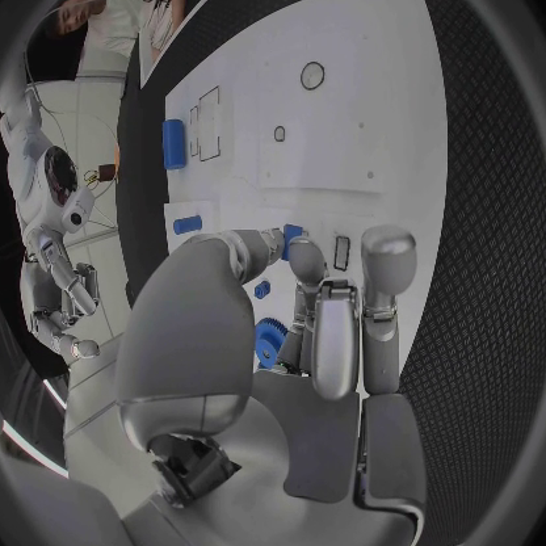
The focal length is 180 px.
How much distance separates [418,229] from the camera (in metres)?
0.10

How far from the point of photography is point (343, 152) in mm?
114

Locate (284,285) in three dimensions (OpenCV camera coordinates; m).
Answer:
(0.011, 0.010, 0.180)

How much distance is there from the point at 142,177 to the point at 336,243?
0.48 meters

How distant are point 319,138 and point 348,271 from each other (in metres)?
0.09

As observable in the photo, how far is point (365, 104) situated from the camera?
0.311 feet

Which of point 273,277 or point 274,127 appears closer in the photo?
point 274,127

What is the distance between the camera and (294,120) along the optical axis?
0.411 ft

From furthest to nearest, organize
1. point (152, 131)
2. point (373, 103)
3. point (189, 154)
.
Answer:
1. point (152, 131)
2. point (189, 154)
3. point (373, 103)

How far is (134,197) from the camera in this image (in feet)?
1.41

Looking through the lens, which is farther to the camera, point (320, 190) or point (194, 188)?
point (194, 188)

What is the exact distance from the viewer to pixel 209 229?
0.679 feet

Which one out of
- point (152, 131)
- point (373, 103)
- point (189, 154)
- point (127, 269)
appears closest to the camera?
point (373, 103)

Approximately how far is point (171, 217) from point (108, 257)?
3.906 ft

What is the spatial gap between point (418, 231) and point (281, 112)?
0.13m

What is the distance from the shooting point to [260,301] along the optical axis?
205 millimetres

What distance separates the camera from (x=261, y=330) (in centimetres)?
20.0

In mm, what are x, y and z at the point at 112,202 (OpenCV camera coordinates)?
(-1055, -368, 841)

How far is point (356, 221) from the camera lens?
122 mm

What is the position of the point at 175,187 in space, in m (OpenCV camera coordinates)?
(-0.160, -0.113, 0.251)

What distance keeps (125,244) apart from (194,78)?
0.77m

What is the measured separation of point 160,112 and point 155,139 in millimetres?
49
